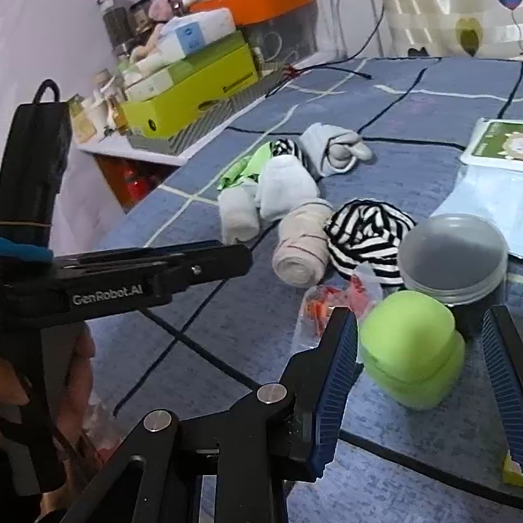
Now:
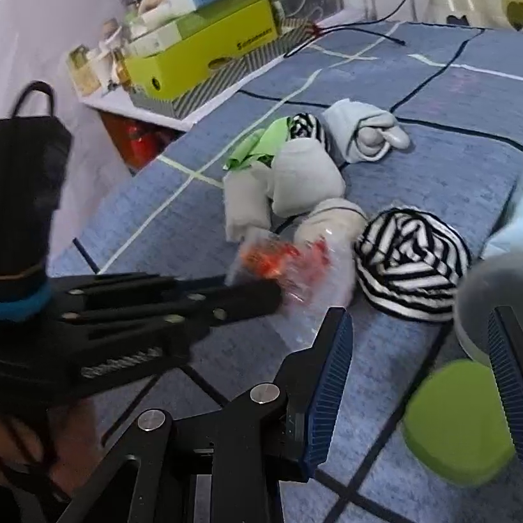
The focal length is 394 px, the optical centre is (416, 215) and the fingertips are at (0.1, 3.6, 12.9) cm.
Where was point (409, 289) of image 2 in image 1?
[369, 258]
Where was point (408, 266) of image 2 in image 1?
[368, 241]
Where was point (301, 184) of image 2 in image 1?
[283, 192]
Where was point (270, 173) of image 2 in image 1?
[257, 186]
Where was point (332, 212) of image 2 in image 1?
[306, 207]
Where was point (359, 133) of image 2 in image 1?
[330, 149]
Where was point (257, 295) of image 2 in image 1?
[229, 257]
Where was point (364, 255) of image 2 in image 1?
[333, 236]
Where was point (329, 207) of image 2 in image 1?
[304, 203]
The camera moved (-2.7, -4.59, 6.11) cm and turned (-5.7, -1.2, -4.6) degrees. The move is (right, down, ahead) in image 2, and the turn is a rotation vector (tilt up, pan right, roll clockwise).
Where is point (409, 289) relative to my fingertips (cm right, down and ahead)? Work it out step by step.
Match in image 1: (369, 258)
Lens distortion: small
Without the rotation = (369, 258) rotated by (5.7, 1.2, 4.6) degrees = (376, 215)
Parallax in y = 215 - 289 = -74 px
Pixels from centre = 215 - 215 = 0 px
Depth = (focal length * move down - pixels from centre * move ahead) / parallax = (394 * (-4.59) - 0 * 6.11) / (-74) = (-1808.46 - 0) / (-74) = -1808.46 / (-74) = 24.4 cm
Right of the camera = (x - centre x) * depth / focal length = (409 - 416) * 24.4 / 394 = -0.4 cm
Down from the camera = (y - centre y) * depth / focal length = (289 - 215) * 24.4 / 394 = 4.6 cm
Offset = (right, down, depth) - fingertips = (-0.4, 4.6, 24.4) - (0.1, 3.6, 12.9) = (-0.5, 1.0, 11.5) cm
Between the fingers? no
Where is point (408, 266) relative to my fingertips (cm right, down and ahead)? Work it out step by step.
Match in image 1: (368, 241)
Lens distortion: small
Without the rotation = (368, 241) rotated by (5.7, 1.2, 4.6) degrees = (376, 198)
Parallax in y = 198 - 266 = -68 px
Pixels from centre = 198 - 215 = -17 px
Depth = (focal length * move down - pixels from centre * move ahead) / parallax = (394 * (-4.59) - (-17) * 6.11) / (-68) = (-1808.46 - (-103.87)) / (-68) = -1704.59 / (-68) = 25.1 cm
Right of the camera = (x - centre x) * depth / focal length = (408 - 416) * 25.1 / 394 = -0.5 cm
Down from the camera = (y - centre y) * depth / focal length = (266 - 215) * 25.1 / 394 = 3.2 cm
Offset = (right, down, depth) - fingertips = (-0.5, 3.2, 25.1) - (0.1, 3.6, 12.9) = (-0.6, -0.4, 12.2) cm
Between the fingers? no
